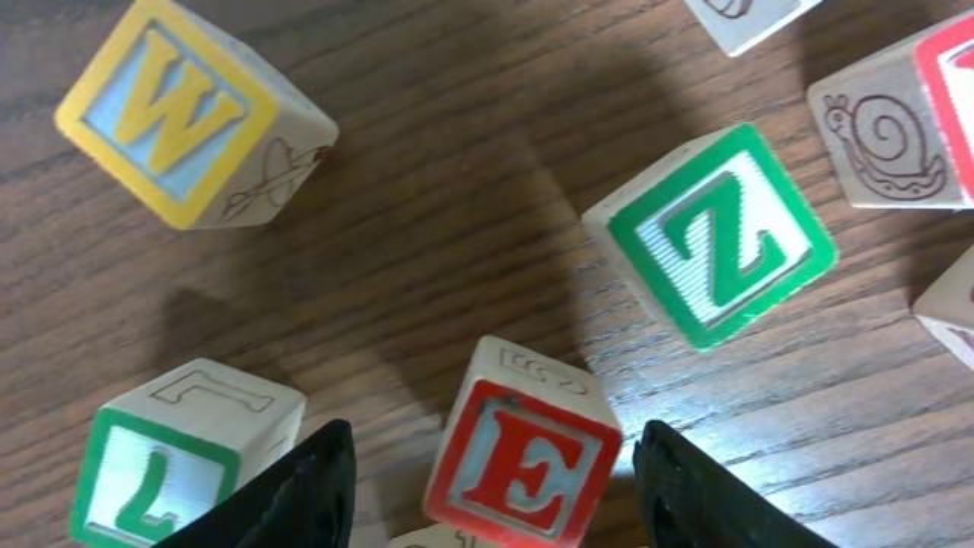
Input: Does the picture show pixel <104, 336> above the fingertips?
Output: Yes
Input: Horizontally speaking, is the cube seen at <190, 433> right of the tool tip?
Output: No
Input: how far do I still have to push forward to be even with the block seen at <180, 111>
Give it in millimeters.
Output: 17
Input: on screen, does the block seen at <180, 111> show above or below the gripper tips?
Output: Above
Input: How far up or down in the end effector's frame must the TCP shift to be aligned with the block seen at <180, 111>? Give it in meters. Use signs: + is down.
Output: -0.060
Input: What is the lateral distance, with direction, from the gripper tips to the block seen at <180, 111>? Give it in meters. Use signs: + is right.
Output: -0.052
